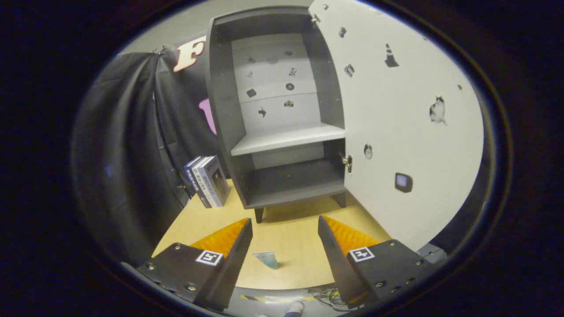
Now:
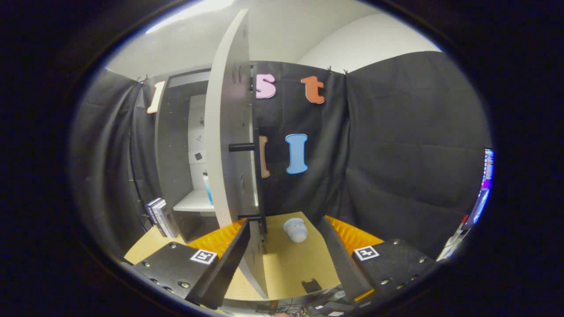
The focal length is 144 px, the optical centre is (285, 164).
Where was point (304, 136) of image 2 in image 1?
hidden
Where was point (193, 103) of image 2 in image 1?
[236, 46]
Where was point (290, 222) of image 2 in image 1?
hidden
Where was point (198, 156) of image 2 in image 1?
[251, 93]
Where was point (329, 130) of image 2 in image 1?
hidden
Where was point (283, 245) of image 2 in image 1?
hidden
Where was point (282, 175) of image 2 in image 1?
hidden
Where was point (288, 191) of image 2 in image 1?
hidden
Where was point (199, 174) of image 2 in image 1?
[253, 114]
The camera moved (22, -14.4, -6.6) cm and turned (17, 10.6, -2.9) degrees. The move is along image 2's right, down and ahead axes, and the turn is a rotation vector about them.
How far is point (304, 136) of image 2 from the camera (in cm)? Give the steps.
In image 1: hidden, so can't triangulate
Depth by eye ≈ 106.8 cm
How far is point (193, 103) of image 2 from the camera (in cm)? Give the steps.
In image 1: (236, 46)
Lens distortion: too large to triangulate
Depth by eye ≈ 64.0 cm
